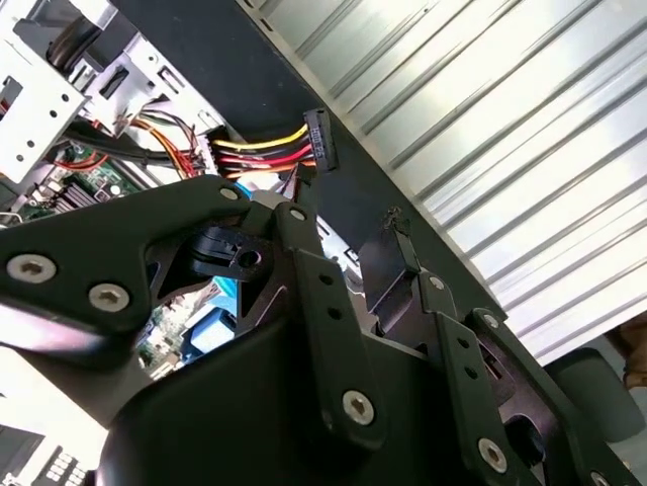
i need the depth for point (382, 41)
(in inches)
Around 12.1 inches.
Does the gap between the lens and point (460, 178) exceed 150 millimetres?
Yes.
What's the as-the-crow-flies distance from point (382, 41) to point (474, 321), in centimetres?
My estimate is 26.1 centimetres.
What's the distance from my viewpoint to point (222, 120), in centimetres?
I'd estimate 17.3 centimetres.
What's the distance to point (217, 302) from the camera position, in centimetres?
That's 24.1 centimetres.
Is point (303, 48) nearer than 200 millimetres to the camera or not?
No.
